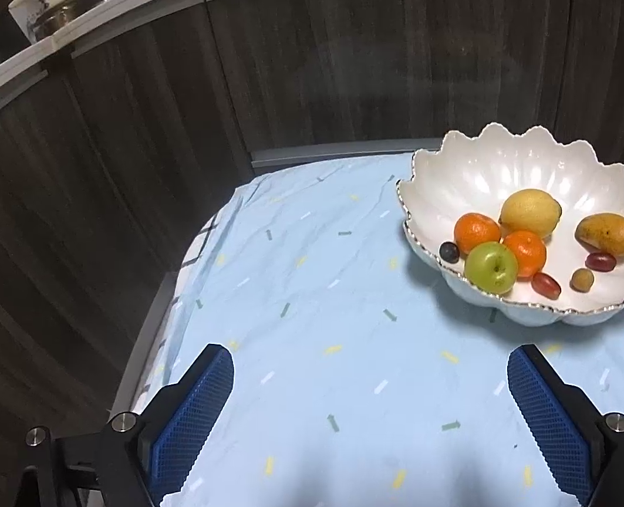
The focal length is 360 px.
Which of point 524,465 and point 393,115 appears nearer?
point 524,465

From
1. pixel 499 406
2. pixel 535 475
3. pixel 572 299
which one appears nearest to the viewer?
pixel 535 475

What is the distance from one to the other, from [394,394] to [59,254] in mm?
707

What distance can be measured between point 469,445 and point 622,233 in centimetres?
24.7

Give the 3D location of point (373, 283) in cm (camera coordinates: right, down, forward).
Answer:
(5.9, 2.9, 34.6)

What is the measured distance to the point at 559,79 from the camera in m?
0.453

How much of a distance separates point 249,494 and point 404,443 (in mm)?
125

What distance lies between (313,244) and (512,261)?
0.210m

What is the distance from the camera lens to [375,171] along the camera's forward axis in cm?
47.2

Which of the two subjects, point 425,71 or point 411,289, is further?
point 425,71

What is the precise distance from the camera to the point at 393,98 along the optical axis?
558 millimetres

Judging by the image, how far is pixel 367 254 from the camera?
1.224 ft

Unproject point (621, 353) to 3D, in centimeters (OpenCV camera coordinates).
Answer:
(26.7, 9.2, 22.0)

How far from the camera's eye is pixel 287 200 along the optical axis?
18.17 inches

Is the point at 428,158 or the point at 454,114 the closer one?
the point at 428,158

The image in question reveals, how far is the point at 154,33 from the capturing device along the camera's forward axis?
51.7cm

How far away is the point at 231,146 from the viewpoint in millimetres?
679

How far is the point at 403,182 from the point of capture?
1.126ft

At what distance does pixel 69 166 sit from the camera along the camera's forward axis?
0.643 m

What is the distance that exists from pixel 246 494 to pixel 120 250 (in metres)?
0.760

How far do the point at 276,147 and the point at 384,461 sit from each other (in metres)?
0.577

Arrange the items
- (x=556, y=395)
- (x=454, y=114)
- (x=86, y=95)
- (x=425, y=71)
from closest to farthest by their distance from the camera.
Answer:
(x=556, y=395)
(x=425, y=71)
(x=454, y=114)
(x=86, y=95)

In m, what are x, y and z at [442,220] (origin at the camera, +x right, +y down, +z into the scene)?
(0.140, -0.036, 0.368)
